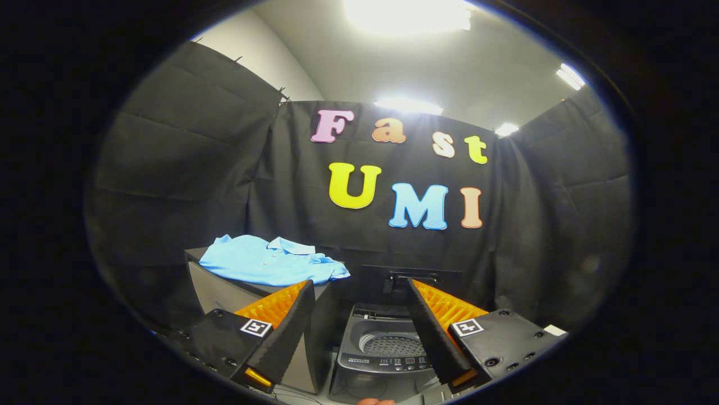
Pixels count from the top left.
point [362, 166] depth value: 110.3cm.
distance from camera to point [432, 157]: 110.7cm.
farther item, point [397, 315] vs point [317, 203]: Point [317, 203].
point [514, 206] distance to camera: 88.4cm.
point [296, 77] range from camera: 153.2cm.
